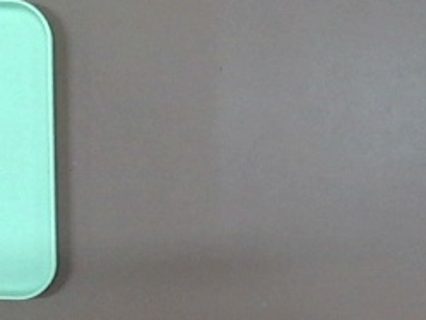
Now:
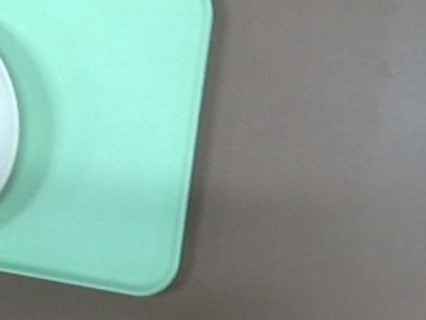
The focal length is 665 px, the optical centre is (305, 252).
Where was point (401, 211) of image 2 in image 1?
[247, 187]
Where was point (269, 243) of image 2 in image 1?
[134, 234]
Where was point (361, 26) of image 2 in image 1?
[185, 28]
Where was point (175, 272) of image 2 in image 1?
[51, 274]
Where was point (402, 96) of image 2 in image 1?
[231, 85]
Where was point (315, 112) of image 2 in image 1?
[156, 110]
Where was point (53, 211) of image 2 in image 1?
out of view
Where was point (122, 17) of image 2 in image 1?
out of view
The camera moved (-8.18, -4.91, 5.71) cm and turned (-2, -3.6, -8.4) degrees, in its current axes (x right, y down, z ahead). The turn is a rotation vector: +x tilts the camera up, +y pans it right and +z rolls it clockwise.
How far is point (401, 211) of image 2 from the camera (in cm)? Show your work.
Match in image 1: (247, 187)
Lens distortion: small
Corrected for the turn = (247, 187) rotated by (2, 3.6, 8.4) degrees = (300, 159)
Parallax in x = 300 − 401 = -101 px
Pixels from centre = 300 − 305 = -5 px
Depth = (focal length × move right − pixels from centre × move ahead) / parallax = (665 × (-8.18) − (-5) × 5.71) / (-101) = (-5439.7 − (-28.55)) / (-101) = -5411.15 / (-101) = 53.6 cm
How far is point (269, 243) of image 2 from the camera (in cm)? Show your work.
Match in image 1: (134, 234)
Lens distortion: small
Corrected for the turn = (134, 234) rotated by (2, 3.6, 8.4) degrees = (184, 190)
Parallax in x = 184 − 269 = -85 px
Pixels from centre = 184 − 305 = -121 px
Depth = (focal length × move right − pixels from centre × move ahead) / parallax = (665 × (-8.18) − (-121) × 5.71) / (-85) = (-5439.7 − (-690.91)) / (-85) = -4748.79 / (-85) = 55.9 cm
